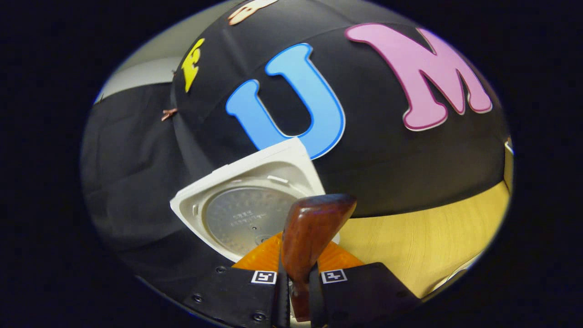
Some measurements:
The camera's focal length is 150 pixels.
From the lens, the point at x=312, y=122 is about 0.31 meters away.
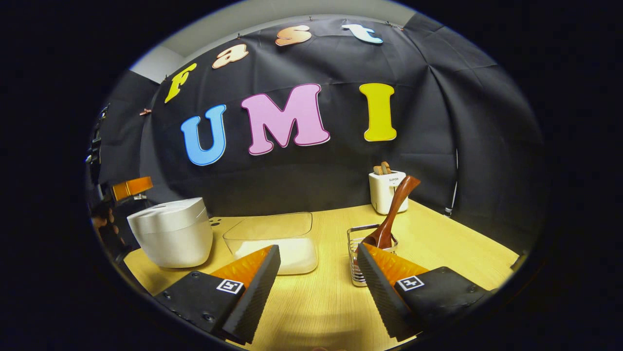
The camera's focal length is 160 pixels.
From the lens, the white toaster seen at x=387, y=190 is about 0.52 meters away.
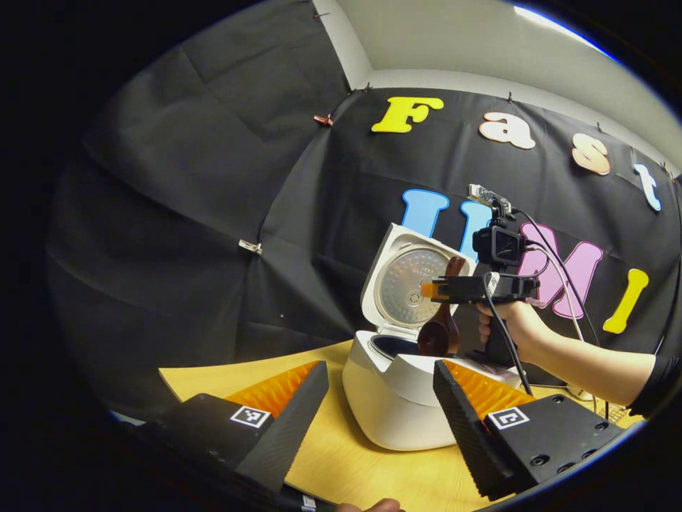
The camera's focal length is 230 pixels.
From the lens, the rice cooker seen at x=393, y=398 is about 0.20 meters away.
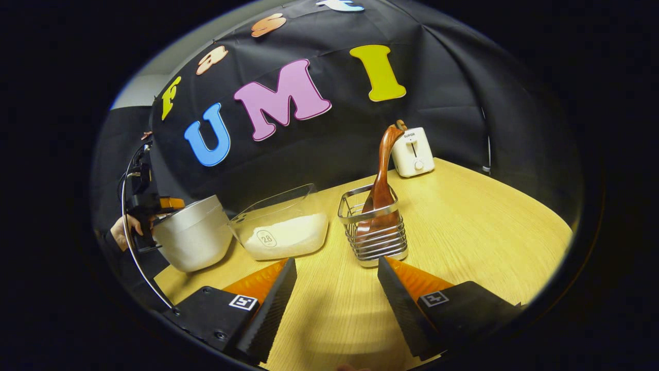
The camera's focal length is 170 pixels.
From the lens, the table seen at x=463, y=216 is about 0.21 meters away.
